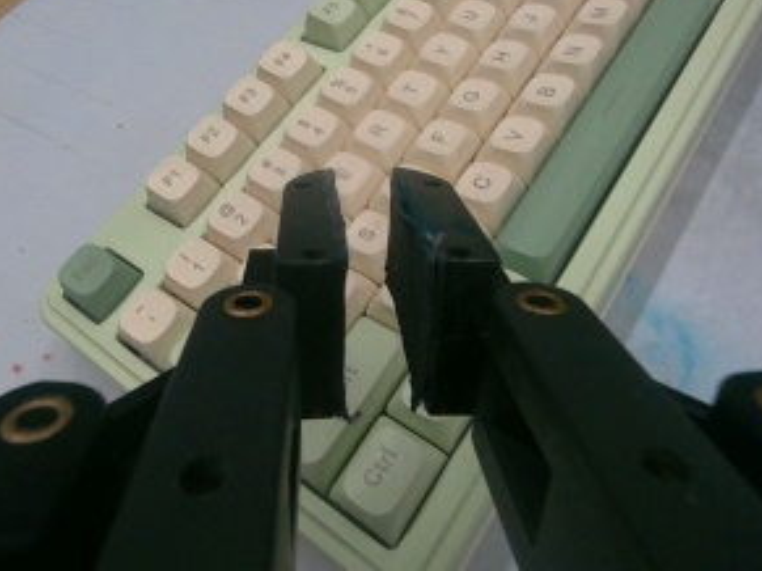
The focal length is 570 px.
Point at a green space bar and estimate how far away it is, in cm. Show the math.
Position in the image: (559, 208)
Endpoints: (583, 110), (634, 141)
Size in pixels = sqrt((634 - 583)**2 + (141 - 110)**2) = 60 px
Actual size ~ 1.6 cm
Depth = focal length * actual size / size in pixels = 570 * 1.6 / 60 = 15.2 cm
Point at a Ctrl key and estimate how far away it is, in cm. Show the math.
Position in the image: (383, 483)
Endpoints: (360, 521), (414, 438)
Size in pixels = sqrt((414 - 360)**2 + (521 - 438)**2) = 99 px
Actual size ~ 2.1 cm
Depth = focal length * actual size / size in pixels = 570 * 2.1 / 99 = 12.1 cm
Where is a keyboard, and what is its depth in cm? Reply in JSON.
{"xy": [514, 66], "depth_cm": 17.5}
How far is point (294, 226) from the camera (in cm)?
9.6
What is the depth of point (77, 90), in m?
0.29
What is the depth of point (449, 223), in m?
0.09
